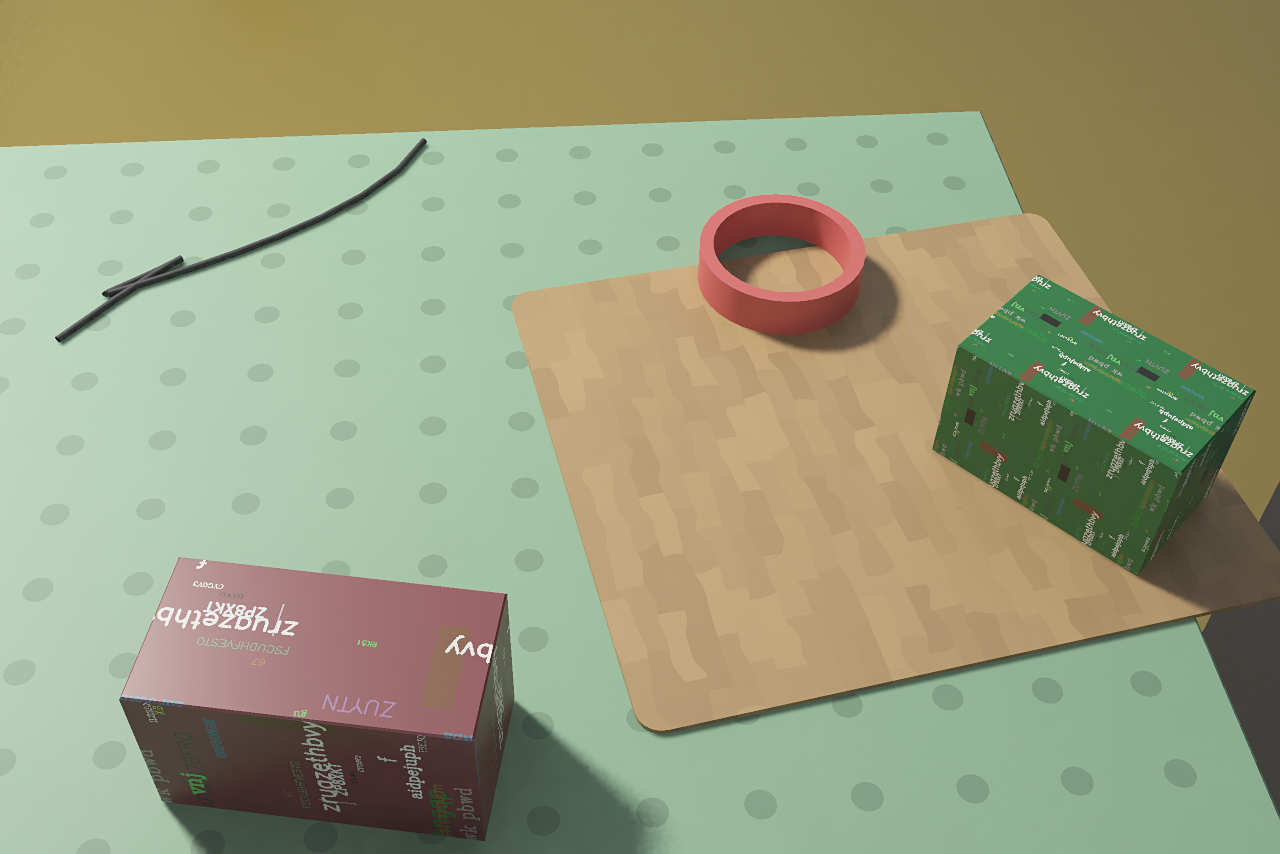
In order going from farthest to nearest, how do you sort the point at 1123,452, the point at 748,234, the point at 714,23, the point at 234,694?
1. the point at 714,23
2. the point at 748,234
3. the point at 1123,452
4. the point at 234,694

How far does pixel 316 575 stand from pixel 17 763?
15.6cm

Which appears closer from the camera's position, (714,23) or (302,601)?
(302,601)

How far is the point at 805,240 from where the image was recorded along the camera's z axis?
0.859 metres

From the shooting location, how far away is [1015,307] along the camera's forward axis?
714 millimetres

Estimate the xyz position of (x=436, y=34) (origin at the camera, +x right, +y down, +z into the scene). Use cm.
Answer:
(-30.5, -58.9, 223.9)

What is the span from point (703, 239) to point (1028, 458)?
0.730ft

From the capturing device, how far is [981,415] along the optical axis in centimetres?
71.1

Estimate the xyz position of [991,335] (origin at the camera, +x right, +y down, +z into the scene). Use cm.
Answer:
(16.5, -4.3, 70.0)

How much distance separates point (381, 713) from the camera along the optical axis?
55.2 cm

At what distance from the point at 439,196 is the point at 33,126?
140.6 cm

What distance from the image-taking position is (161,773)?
1.943ft

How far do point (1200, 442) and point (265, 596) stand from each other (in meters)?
0.404

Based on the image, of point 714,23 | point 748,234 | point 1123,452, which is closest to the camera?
point 1123,452

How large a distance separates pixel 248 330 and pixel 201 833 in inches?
11.67

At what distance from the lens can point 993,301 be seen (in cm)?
82.7

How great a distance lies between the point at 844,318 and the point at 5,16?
1871 millimetres

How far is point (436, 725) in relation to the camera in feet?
1.801

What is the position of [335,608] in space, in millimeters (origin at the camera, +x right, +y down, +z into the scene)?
(-119, 71, 584)

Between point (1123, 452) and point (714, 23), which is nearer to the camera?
point (1123, 452)

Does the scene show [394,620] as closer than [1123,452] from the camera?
Yes

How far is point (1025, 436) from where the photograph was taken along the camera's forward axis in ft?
2.290

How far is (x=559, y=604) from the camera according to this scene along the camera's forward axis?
683 millimetres
